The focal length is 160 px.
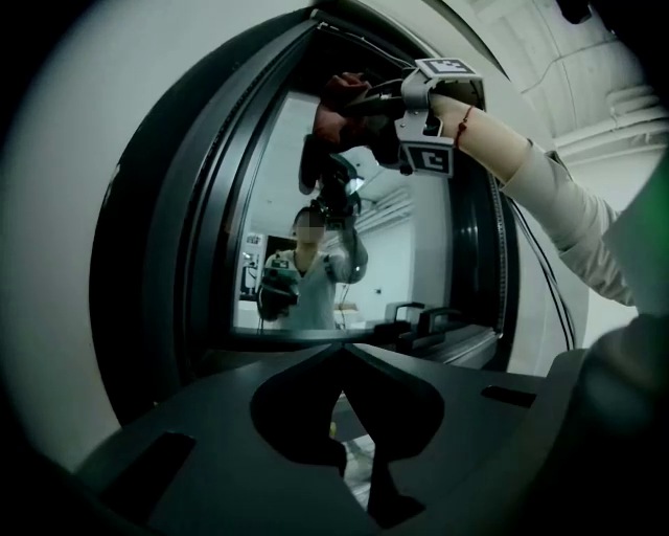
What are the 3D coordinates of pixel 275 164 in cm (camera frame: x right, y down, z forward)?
(-95.2, -159.8, 208.7)

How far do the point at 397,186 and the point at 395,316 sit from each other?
8.739ft

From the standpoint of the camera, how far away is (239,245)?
10.38 inches

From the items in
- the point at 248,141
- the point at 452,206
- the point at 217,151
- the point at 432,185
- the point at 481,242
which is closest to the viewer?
the point at 217,151

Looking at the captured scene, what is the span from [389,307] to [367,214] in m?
3.12

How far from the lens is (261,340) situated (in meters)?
0.21

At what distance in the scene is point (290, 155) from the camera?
6.218 feet

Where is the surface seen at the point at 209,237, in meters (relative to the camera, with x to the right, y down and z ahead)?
(-0.130, -0.032, 0.133)

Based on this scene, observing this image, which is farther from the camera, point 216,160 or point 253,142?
point 253,142

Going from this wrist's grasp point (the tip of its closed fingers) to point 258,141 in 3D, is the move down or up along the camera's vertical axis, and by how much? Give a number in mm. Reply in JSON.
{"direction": "up", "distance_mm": 272}

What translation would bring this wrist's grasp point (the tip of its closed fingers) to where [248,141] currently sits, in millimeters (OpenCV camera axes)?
(-131, -228, 56)

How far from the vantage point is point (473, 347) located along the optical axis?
0.24 meters

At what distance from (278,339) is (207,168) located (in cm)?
23.1

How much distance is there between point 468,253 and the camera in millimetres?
445

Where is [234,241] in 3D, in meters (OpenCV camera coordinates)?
(-0.167, -0.045, 0.230)

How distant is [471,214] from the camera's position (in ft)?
1.43

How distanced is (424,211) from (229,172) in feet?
2.46

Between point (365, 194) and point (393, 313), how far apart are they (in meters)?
2.81

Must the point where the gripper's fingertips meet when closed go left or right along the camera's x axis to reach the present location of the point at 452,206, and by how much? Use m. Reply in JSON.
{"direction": "right", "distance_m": 0.436}

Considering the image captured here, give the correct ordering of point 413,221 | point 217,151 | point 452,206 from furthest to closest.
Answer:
1. point 413,221
2. point 452,206
3. point 217,151

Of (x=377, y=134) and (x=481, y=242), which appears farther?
(x=481, y=242)

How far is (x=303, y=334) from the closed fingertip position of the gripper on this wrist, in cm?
17.3

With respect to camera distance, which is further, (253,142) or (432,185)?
(432,185)

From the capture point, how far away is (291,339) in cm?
22.8

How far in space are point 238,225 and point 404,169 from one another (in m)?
0.27

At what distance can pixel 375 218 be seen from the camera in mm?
3052

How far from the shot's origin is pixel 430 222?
62.4 centimetres
